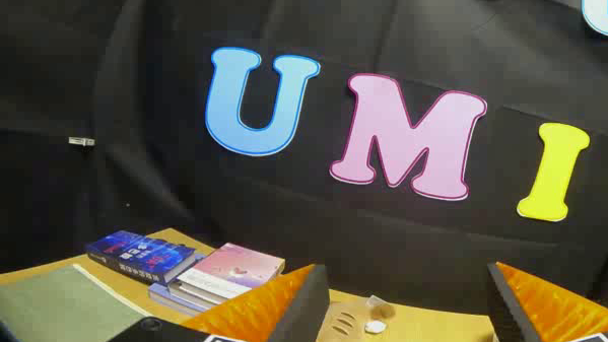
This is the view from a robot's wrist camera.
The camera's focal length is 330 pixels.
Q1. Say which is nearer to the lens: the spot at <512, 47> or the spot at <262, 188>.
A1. the spot at <512, 47>

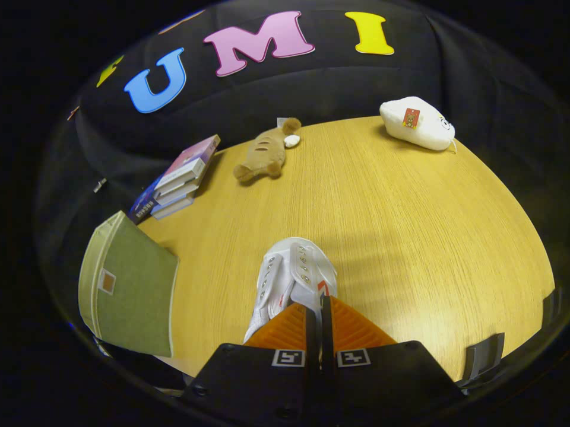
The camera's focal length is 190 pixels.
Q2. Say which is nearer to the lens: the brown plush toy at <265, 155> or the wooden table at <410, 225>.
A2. the wooden table

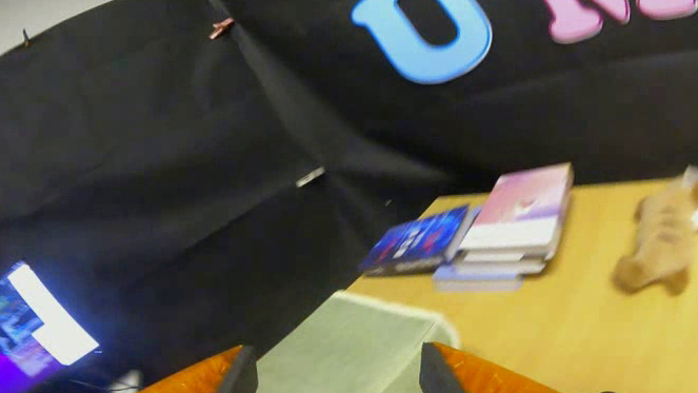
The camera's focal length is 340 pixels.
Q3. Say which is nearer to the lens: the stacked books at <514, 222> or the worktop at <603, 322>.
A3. the worktop

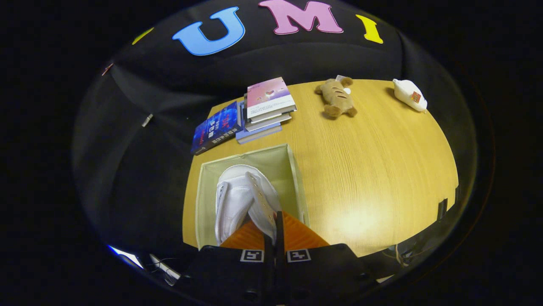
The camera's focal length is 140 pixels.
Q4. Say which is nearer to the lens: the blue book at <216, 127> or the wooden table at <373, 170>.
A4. the wooden table

